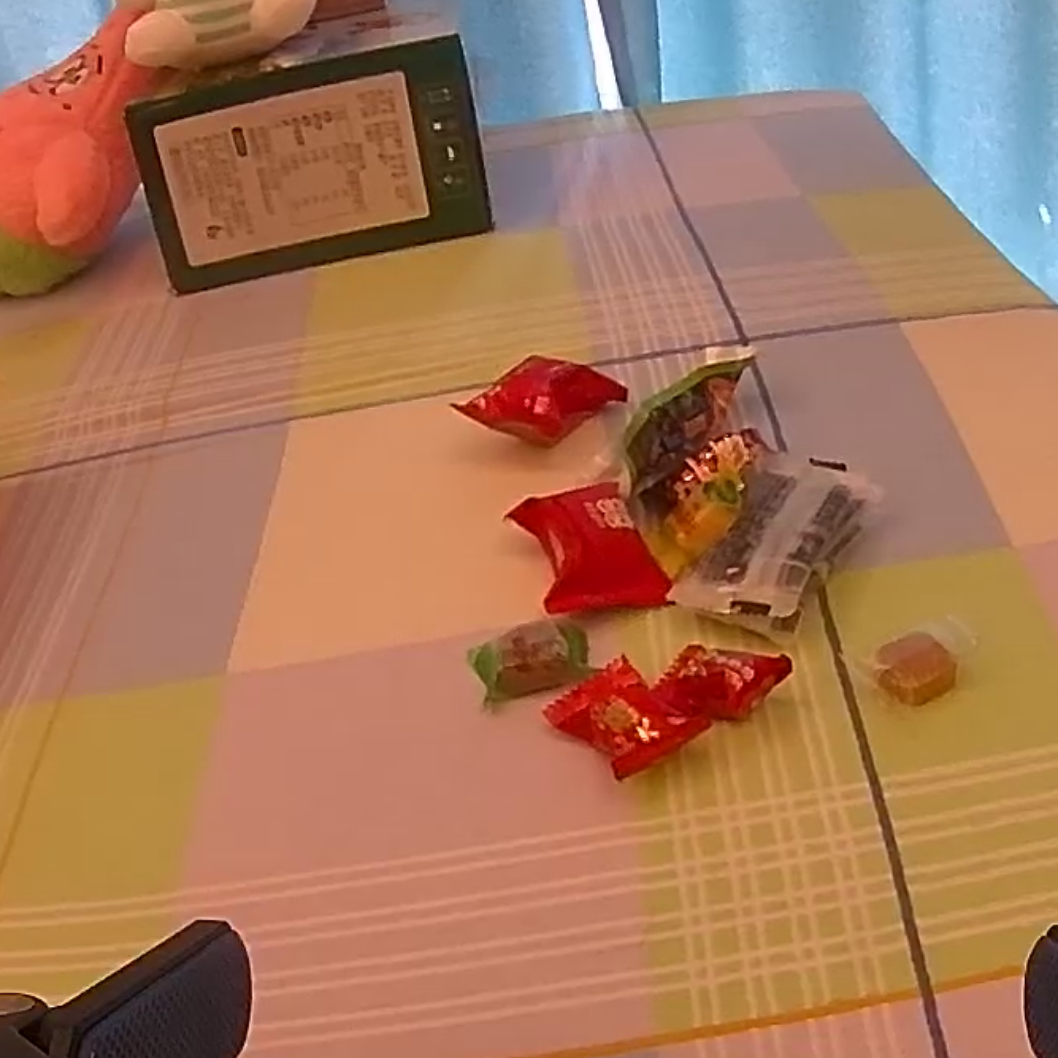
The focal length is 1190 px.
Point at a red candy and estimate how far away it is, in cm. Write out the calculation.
Location: (601, 559)
Opposite edges: (564, 490), (612, 608)
Span in the image = sqrt((612 - 564)^2 + (608 - 490)^2) = 127 px
True span: about 4.9 cm
Depth = focal length * true span / span in the image = 1190 * 4.9 / 127 = 45.9 cm
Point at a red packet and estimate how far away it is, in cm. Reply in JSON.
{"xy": [619, 716], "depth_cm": 36.8}
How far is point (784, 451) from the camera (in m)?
0.49
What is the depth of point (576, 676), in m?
0.40
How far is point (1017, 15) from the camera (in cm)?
81.8
